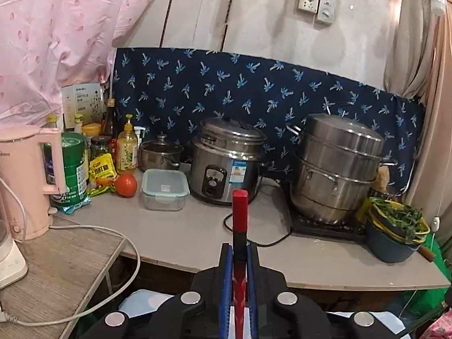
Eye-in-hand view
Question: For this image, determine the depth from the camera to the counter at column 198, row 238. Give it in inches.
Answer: 25.2 in.

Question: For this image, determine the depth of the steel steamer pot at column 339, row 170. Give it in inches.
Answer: 26.5 in.

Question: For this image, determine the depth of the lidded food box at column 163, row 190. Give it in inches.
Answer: 27.9 in.

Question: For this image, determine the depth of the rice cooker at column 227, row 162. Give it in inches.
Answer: 29.7 in.

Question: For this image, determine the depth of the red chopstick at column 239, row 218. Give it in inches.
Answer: 4.3 in.

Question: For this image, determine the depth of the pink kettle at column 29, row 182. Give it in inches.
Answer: 15.5 in.

